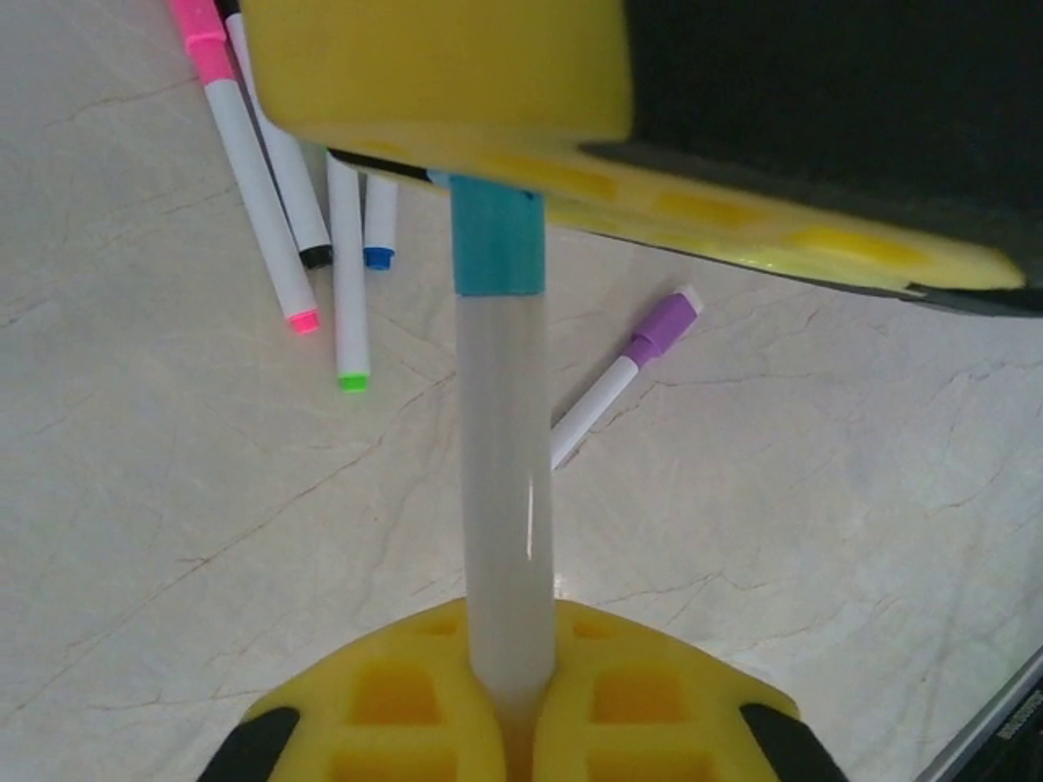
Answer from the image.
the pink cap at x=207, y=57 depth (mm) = 174
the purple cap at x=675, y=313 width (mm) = 15
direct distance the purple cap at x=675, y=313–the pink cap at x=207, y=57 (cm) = 17
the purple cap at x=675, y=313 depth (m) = 0.25
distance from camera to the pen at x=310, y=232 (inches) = 7
